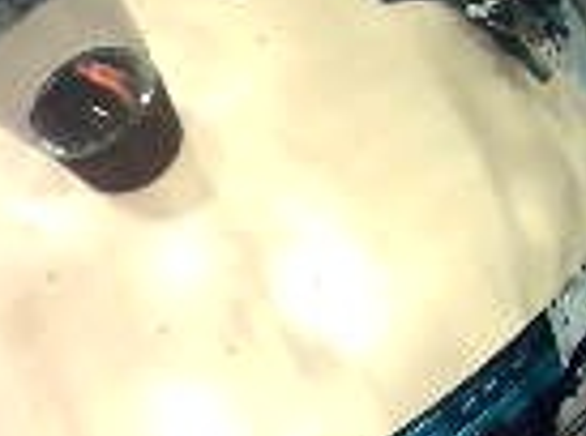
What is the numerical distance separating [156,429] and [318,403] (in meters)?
0.176

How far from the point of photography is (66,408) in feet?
0.803

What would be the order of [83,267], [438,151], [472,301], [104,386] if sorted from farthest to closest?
[438,151]
[472,301]
[83,267]
[104,386]

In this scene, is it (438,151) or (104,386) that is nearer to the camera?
(104,386)

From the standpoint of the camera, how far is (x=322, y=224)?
34.0 cm

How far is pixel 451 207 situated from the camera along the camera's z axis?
37.0 centimetres

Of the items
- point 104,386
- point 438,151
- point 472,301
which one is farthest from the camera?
point 438,151

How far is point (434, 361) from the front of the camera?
1.053 feet

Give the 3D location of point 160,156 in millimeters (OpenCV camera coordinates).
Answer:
(-117, -65, 303)

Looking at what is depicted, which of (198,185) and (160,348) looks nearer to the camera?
(160,348)

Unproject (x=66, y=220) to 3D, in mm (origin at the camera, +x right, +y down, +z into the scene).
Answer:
(-236, -19, 308)

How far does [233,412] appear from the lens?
27.3cm

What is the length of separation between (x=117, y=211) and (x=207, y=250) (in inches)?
4.11

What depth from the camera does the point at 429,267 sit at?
34.6 cm

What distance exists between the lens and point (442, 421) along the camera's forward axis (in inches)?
14.16

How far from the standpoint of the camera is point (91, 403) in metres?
0.251

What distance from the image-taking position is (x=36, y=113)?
17.2 cm

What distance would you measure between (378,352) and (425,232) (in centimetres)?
13.5

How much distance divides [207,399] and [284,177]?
23.9 cm

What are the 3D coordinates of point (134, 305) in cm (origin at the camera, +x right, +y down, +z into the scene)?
(-15.6, 7.8, 29.1)

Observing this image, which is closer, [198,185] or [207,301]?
[207,301]

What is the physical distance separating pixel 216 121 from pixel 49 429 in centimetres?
39.5

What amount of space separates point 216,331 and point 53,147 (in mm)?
216
